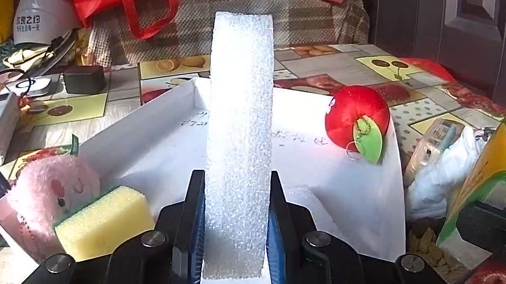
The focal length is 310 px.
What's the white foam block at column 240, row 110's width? ~21 millimetres
